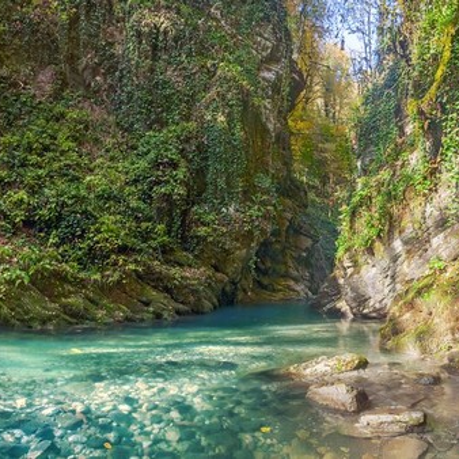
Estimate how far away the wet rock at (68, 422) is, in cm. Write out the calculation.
Edge pixels: (57, 422), (83, 420)
True size ≈ 30.1 cm
Size in the image = √((83 - 57)² + (422 - 420)²) = 26 px
Focal length ≈ 500 px
Distance = focal length · true size / size in the image = 500 · 30.1 / 26 = 578.8 cm
